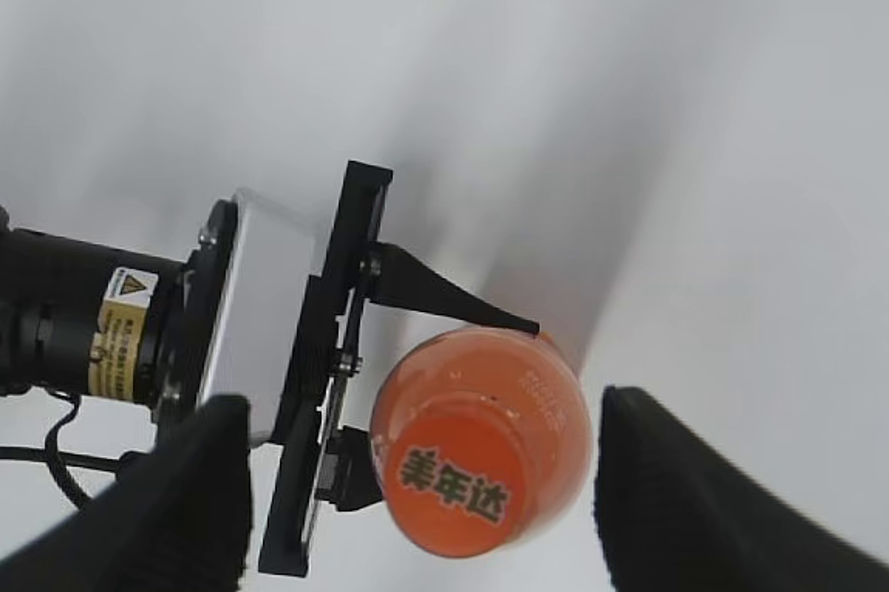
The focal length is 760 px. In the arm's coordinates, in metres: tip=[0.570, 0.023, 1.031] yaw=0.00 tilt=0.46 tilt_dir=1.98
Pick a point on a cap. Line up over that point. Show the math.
Cap: pixel (470, 475)
Going straight down, the gripper lands at: (451, 419)
Gap right in the image ~ 0.004 m
Gap up in the image ~ -0.010 m
Image right, in the arm's axes = (cos(yaw), sin(yaw)) = (cos(0.00), sin(0.00)) = (1.000, 0.000)
Image up, in the arm's axes = (-sin(yaw), cos(yaw)) = (0.000, 1.000)
Move = gap right * image right + gap up * image up = 0.004 * (1.000, 0.000) + (-0.010) * (0.000, 1.000) = (0.004, -0.010) m
Goal = tip + move = (0.570, 0.023) + (0.004, -0.010) = (0.574, 0.013) m
Distance to move = sqrt(0.004**2 + (-0.010)**2) = 0.011 m
Lined up before the move (within 0.02 m)? 0.011 < 0.02, so yes
